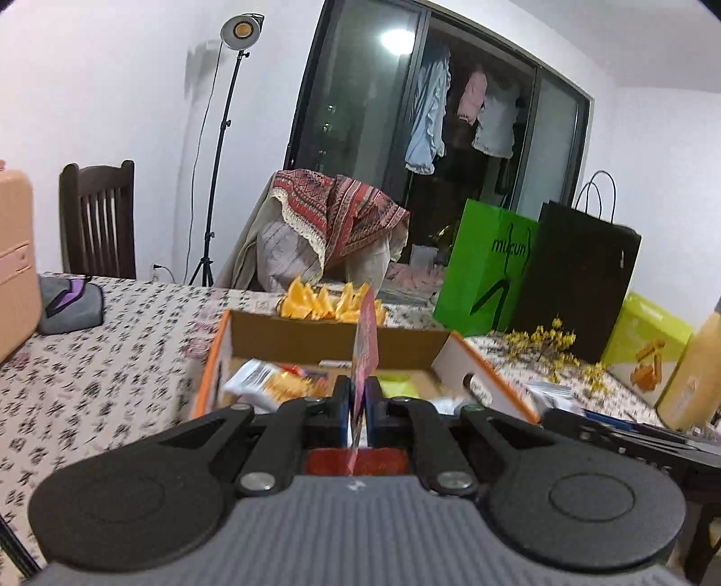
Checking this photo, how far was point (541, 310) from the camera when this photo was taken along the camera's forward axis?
2.208 ft

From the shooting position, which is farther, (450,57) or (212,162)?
(450,57)

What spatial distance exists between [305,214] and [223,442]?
1122 millimetres

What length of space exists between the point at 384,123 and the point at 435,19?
0.966 metres

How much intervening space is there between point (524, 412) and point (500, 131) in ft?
10.403

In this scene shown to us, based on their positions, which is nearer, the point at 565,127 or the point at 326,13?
the point at 326,13

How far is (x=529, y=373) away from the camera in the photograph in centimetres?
55.8

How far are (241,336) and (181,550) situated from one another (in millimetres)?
407

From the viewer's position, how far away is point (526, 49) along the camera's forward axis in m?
1.775

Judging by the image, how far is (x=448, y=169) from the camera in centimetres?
316.4

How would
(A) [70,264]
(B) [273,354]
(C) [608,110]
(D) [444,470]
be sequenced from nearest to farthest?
(D) [444,470] < (B) [273,354] < (A) [70,264] < (C) [608,110]

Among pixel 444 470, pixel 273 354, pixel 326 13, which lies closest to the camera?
pixel 444 470

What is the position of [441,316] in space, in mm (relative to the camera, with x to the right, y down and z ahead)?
(180, 34, 711)

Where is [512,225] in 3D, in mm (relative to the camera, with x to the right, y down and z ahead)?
(305, -148, 606)

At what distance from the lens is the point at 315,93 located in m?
1.700

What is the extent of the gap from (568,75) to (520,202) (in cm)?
126.7

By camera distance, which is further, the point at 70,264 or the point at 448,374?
the point at 70,264

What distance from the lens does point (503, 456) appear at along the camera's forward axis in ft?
0.214

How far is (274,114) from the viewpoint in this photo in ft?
5.243

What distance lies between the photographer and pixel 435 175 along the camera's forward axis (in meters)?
3.118

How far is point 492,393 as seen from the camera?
38.1cm

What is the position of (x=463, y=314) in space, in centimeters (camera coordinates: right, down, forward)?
(21.4, 2.8, 65.7)

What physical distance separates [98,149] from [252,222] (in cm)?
63.8
